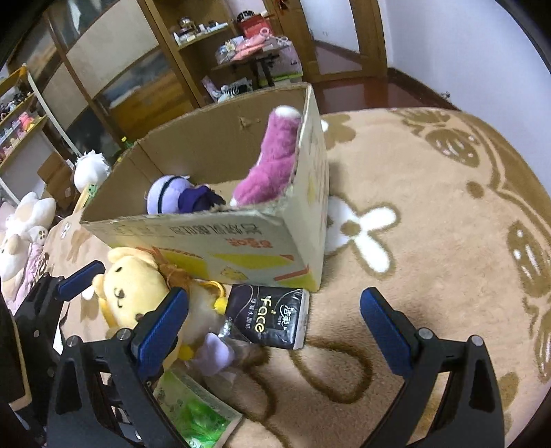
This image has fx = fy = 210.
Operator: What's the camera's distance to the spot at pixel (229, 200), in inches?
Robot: About 10.1 in
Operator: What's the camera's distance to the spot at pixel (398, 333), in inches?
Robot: About 2.6 in
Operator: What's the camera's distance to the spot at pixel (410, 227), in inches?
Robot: About 6.4 in
